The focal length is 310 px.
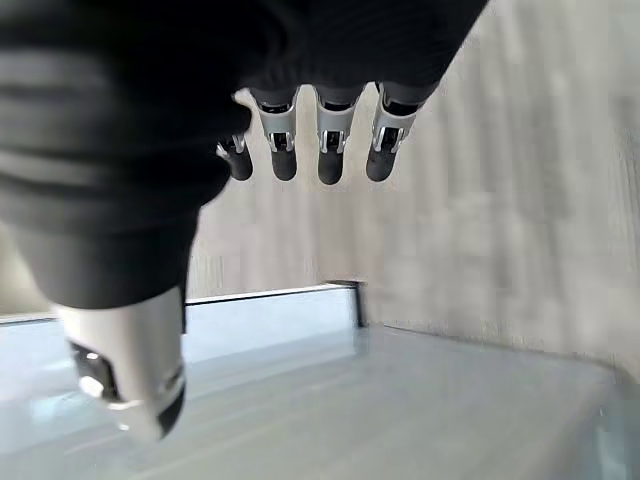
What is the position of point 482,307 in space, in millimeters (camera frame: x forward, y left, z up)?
(644, -364, -111)

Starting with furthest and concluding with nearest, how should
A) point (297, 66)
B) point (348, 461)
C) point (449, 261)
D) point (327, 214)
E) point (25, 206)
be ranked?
point (327, 214), point (449, 261), point (348, 461), point (297, 66), point (25, 206)

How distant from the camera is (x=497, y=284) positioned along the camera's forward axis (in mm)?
620

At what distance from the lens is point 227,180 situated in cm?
7.0

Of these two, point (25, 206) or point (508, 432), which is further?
point (508, 432)

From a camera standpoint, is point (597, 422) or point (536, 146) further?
point (536, 146)

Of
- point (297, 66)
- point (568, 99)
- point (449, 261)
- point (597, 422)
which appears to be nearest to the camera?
point (297, 66)

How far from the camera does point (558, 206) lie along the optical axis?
1.768 ft

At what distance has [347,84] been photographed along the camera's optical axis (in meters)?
0.083

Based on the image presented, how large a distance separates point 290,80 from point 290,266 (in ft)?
3.800

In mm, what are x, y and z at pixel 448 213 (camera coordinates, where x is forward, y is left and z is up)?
(698, -319, 89)

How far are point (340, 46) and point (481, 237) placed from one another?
2.218 feet

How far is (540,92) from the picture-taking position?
0.557 metres

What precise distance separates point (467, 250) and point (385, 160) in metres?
0.586

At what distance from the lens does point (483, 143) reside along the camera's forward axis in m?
0.637

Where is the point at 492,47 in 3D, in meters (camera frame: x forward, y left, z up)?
(0.618, -0.370, 0.405)

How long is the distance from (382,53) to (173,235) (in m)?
0.061

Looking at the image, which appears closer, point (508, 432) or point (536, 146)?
point (508, 432)

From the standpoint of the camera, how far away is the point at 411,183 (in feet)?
2.533

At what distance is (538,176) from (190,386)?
69.6 centimetres

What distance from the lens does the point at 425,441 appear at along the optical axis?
0.319 m

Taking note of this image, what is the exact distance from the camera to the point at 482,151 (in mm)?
639

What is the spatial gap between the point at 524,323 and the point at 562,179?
26.2 centimetres
